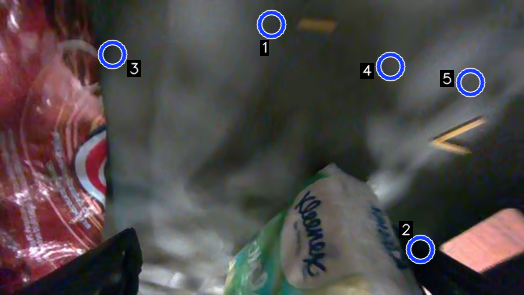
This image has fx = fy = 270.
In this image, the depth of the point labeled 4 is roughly 8.2 centimeters.
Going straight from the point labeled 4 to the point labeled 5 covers 2.7 centimeters.
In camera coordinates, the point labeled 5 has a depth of 8.4 centimeters.
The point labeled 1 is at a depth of 7.6 centimeters.
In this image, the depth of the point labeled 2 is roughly 7.4 centimeters.
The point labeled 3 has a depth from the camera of 8.1 centimeters.
